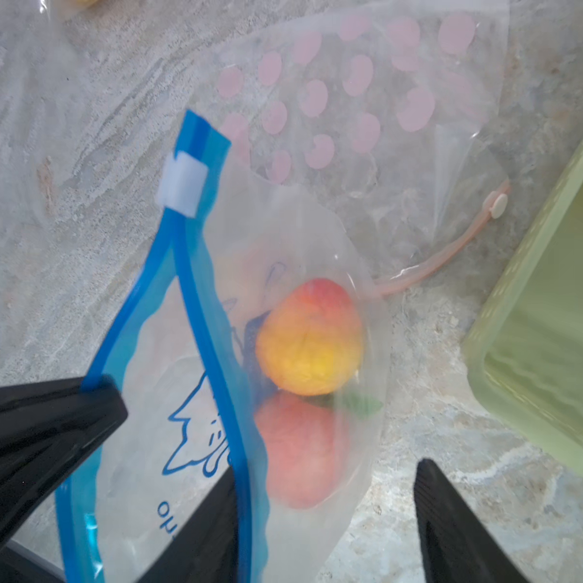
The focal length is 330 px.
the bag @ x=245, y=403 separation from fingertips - 34 mm
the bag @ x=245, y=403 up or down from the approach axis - up
